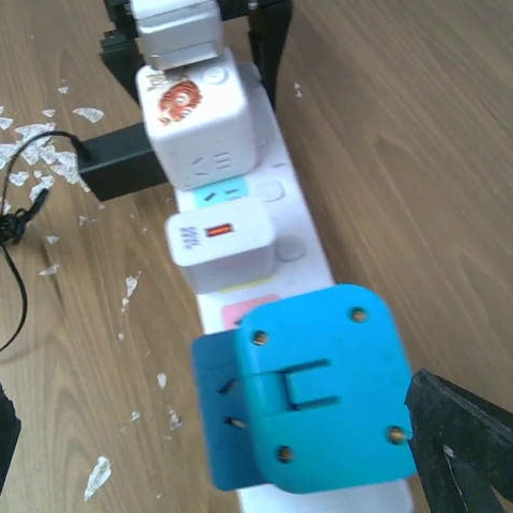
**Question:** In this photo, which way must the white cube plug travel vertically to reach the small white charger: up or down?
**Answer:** down

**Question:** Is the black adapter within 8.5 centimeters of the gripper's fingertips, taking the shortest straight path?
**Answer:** No.

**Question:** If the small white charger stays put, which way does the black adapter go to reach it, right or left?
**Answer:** right

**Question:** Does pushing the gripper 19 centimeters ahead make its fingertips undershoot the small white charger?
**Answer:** No.

